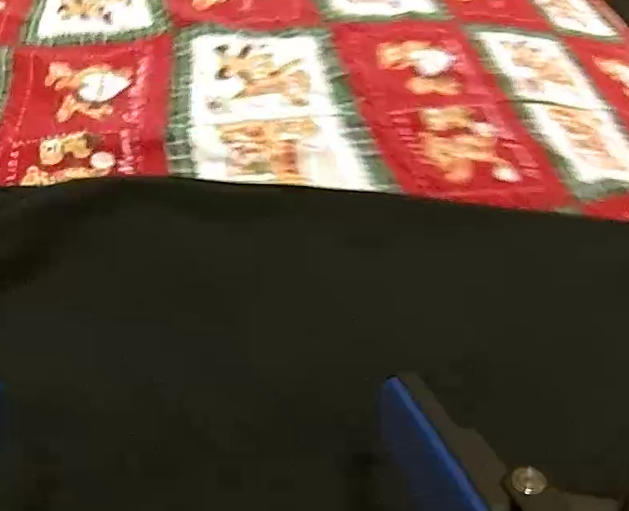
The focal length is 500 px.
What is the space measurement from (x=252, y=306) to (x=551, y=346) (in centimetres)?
12.0

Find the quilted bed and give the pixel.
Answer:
[245, 12]

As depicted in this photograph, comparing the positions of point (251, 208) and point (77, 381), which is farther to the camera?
point (251, 208)

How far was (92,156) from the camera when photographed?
211mm

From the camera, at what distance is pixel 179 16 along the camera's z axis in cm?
27.7

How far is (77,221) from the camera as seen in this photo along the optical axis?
17.9 centimetres

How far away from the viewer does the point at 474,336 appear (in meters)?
0.179

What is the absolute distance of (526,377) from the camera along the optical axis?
6.82 inches

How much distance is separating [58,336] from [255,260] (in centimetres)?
7.7

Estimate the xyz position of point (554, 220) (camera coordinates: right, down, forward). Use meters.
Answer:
(0.117, -0.015, 0.219)

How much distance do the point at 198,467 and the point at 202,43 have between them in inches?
8.95

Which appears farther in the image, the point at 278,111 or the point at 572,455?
the point at 278,111

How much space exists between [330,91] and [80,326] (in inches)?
6.76

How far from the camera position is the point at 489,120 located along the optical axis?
0.256 metres

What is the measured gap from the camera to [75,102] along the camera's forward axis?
22.7 centimetres

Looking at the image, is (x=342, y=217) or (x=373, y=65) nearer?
(x=342, y=217)

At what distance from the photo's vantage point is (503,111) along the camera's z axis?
0.261m

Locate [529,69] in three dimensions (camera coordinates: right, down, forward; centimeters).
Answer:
(15.0, -11.8, 29.2)
